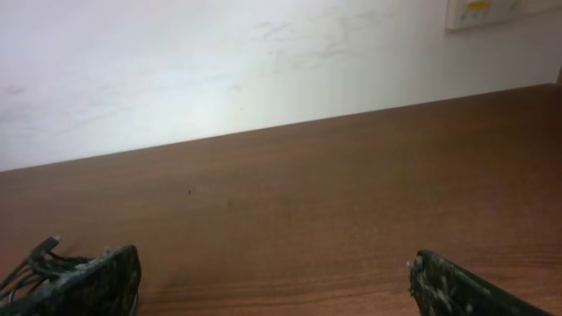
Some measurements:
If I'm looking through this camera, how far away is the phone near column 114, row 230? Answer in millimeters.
Not in this picture
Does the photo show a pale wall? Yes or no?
Yes
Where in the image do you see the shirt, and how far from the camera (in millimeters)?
Not visible
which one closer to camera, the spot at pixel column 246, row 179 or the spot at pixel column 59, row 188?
The spot at pixel column 246, row 179
